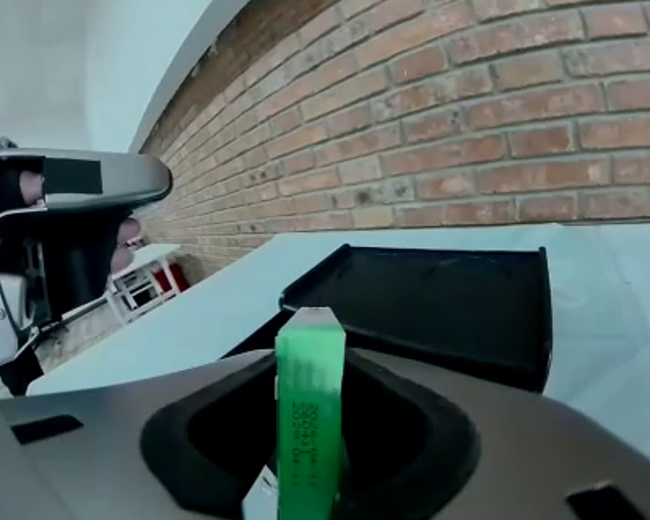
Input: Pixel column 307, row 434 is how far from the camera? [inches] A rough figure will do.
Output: Somewhere near 3 inches.
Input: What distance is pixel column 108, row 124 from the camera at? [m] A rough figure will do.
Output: Pixel column 108, row 124 sits about 1.25 metres away.
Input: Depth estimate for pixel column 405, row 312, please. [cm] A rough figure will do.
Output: Approximately 20 centimetres.
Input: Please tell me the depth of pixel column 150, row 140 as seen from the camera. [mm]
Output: It's roughly 1192 millimetres from the lens.
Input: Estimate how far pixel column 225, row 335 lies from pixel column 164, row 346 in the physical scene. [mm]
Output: Straight line: 116 millimetres.
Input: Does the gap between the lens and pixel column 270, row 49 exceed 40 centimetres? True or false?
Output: True
